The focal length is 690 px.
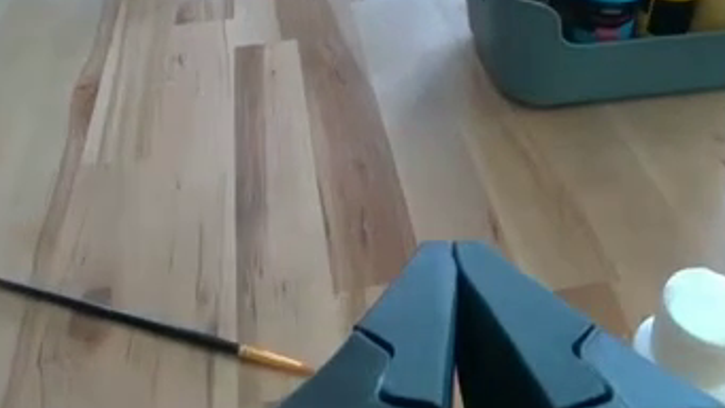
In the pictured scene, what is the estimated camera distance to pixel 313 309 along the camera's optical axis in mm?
318

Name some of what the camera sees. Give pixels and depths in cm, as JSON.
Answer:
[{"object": "thin paintbrush", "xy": [147, 326], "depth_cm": 31.4}, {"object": "white-capped bottle", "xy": [702, 328], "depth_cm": 18.2}, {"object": "grey bin", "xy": [636, 52], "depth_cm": 37.9}]

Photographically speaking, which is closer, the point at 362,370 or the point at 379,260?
the point at 362,370

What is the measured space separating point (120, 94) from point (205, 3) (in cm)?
12.6

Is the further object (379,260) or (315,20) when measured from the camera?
(315,20)

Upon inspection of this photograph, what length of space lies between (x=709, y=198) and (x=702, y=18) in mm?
118

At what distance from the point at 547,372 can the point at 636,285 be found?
276 millimetres

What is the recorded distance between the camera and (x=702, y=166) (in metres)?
0.372

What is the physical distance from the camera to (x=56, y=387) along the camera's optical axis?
295mm

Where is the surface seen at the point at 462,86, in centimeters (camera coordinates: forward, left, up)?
(43.8, -6.5, 7.6)

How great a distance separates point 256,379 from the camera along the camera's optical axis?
11.55 inches

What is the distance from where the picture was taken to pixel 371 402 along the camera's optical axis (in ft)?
0.201

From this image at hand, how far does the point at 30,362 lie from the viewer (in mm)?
305

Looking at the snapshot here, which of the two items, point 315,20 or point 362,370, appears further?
point 315,20

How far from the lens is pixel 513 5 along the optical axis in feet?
1.187

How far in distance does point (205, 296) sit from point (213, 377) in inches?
1.72

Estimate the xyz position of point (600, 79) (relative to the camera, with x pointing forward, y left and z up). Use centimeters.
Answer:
(39.3, -14.0, 7.3)

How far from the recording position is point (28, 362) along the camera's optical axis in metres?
0.305
